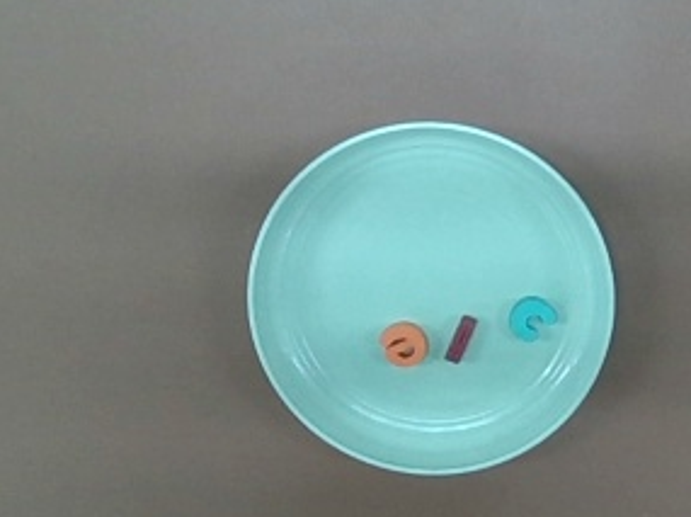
object width the green plate at 427,226 (centimeters)	19.7
